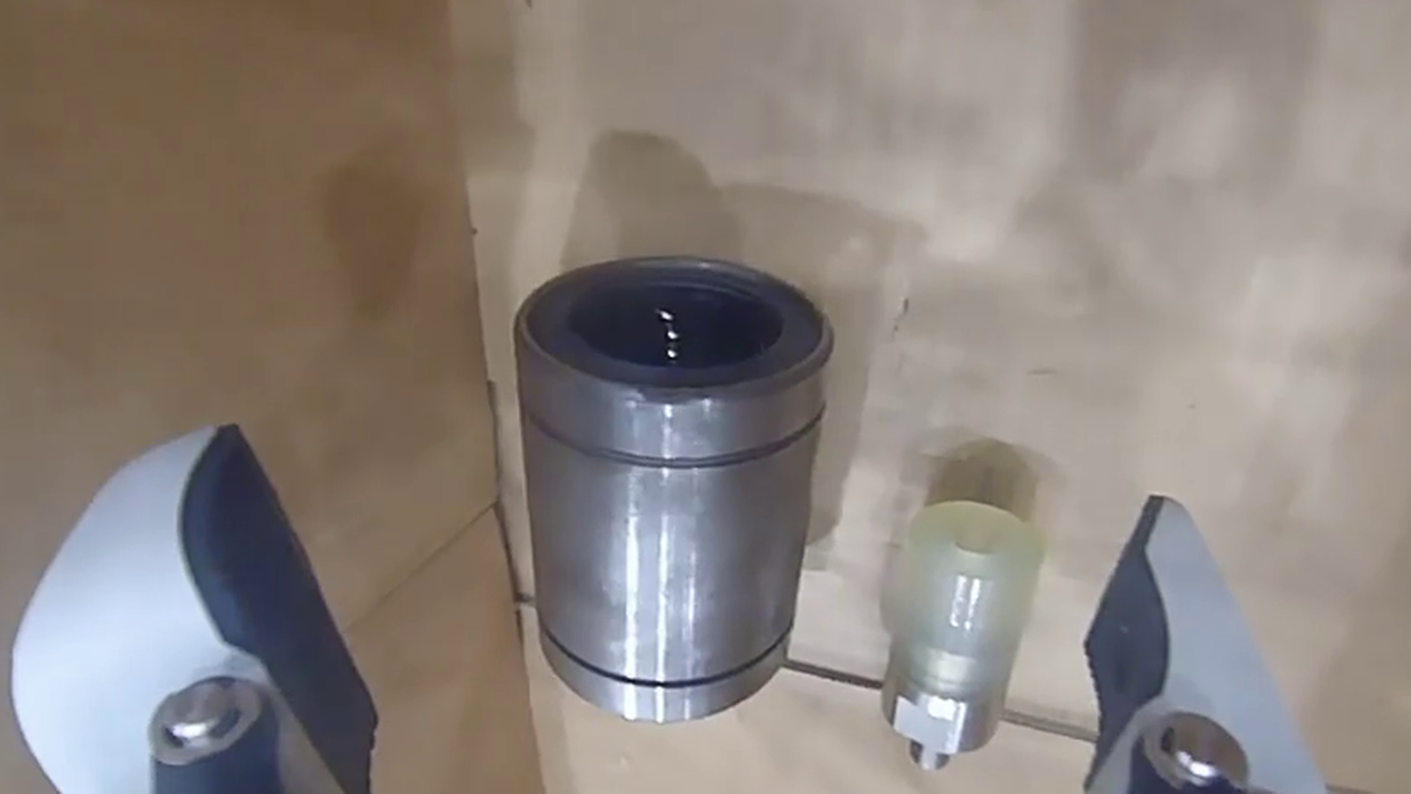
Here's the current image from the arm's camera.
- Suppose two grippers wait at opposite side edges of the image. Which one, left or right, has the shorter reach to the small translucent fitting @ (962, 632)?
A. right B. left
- A
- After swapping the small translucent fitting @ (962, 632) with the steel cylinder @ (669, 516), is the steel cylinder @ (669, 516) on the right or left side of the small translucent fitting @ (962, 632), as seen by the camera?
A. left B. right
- B
